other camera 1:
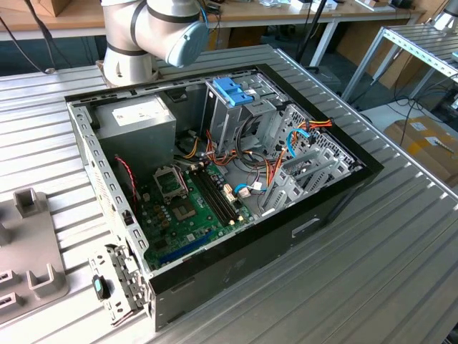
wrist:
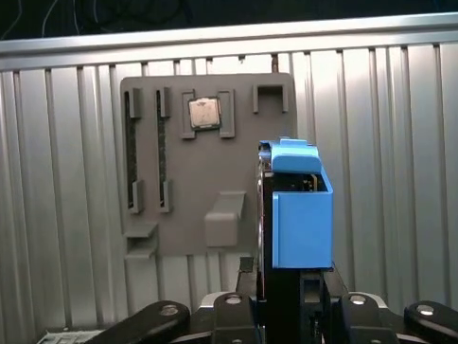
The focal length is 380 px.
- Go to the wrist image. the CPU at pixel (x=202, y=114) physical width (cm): 3.4
